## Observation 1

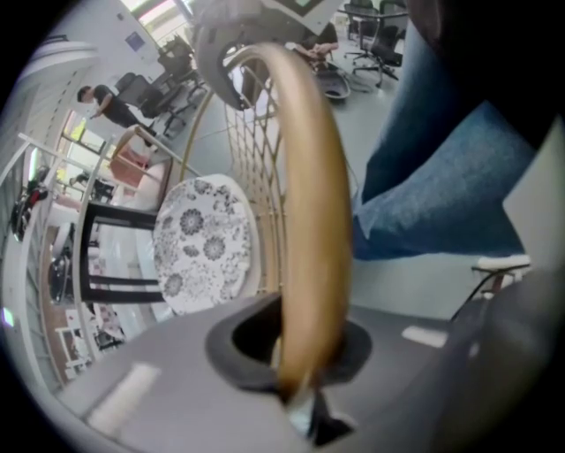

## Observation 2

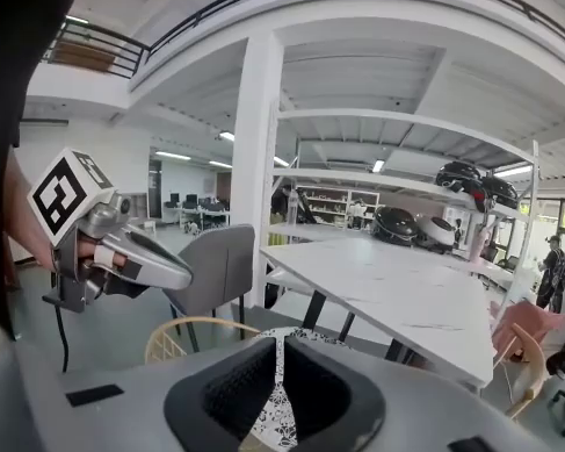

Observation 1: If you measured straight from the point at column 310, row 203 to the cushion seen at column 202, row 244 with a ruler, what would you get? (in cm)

37.7 centimetres.

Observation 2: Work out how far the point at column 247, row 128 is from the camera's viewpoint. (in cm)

117.7 centimetres.

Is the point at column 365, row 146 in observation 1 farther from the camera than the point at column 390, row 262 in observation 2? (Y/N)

Y.

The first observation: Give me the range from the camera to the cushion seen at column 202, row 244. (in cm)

34.8 centimetres.

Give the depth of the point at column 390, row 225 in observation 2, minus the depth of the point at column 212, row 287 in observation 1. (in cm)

78.0 centimetres.

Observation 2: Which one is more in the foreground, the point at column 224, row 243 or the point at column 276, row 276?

The point at column 224, row 243.

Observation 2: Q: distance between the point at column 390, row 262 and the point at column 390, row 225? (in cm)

54.7 centimetres.

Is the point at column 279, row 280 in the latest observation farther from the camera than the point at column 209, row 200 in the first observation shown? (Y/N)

Y.

